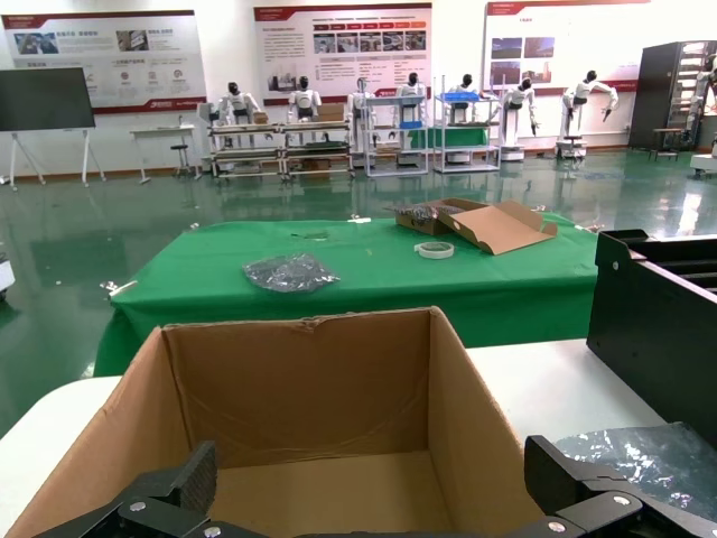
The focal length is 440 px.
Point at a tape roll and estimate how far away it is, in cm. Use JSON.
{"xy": [433, 249], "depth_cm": 107.8}
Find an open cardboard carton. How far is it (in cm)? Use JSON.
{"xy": [483, 222], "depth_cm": 115.7}
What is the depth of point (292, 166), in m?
6.624
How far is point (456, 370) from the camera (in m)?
0.323
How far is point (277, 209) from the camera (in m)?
4.929
